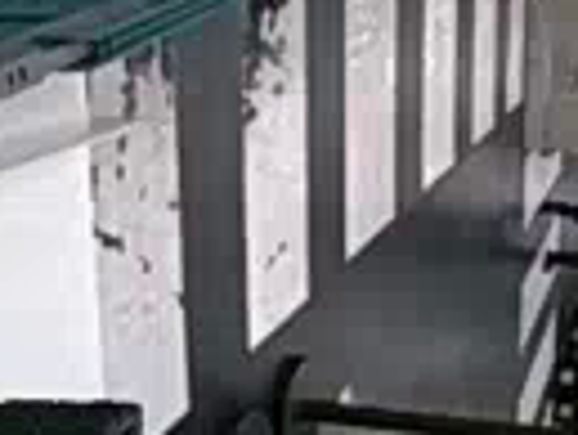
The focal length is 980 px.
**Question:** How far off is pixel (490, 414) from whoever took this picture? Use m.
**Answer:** 6.22 m

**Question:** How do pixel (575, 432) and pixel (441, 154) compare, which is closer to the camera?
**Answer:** pixel (575, 432)

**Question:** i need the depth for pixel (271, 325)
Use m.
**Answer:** 2.83 m

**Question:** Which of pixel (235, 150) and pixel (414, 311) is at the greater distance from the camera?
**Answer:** pixel (414, 311)

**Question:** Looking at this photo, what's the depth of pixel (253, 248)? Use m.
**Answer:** 2.68 m

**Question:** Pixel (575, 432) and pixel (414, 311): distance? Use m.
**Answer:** 1.54 m

